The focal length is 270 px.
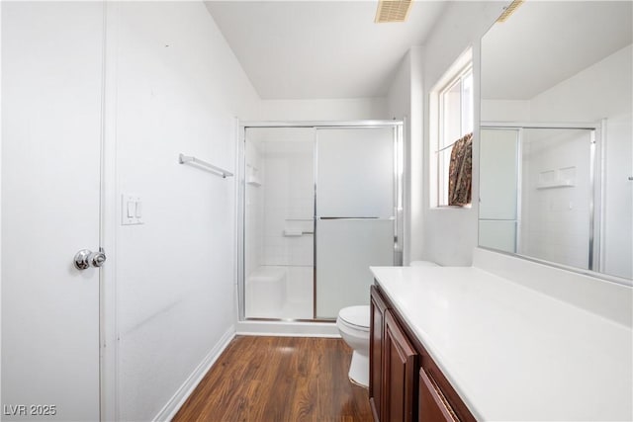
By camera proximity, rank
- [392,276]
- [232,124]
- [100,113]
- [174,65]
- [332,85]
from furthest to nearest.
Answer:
[332,85], [232,124], [174,65], [392,276], [100,113]

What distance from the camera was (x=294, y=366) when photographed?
6.42 ft

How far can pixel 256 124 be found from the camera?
8.38ft

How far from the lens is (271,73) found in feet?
9.15

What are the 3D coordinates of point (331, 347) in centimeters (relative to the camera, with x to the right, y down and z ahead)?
(13, 113, 226)

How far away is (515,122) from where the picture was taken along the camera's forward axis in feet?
3.78

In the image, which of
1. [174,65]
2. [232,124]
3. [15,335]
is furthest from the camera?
[232,124]

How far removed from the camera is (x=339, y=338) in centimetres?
243

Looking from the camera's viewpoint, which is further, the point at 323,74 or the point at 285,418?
the point at 323,74

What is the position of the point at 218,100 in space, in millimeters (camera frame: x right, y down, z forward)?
(-751, -845, 2082)

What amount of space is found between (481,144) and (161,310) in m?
1.84

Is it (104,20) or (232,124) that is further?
(232,124)

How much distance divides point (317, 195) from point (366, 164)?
0.53 meters

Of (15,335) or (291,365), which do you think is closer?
(15,335)

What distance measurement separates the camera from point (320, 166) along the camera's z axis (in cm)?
257

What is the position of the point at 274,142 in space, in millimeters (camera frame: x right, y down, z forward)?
(-470, -764, 3053)

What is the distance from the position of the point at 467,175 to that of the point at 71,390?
1.99 metres

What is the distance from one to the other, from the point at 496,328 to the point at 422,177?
5.52 ft

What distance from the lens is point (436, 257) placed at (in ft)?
6.58

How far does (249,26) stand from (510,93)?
1.81 metres

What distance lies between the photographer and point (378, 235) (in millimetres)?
2523

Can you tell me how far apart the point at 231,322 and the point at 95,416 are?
1.44 metres

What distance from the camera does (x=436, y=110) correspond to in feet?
6.82
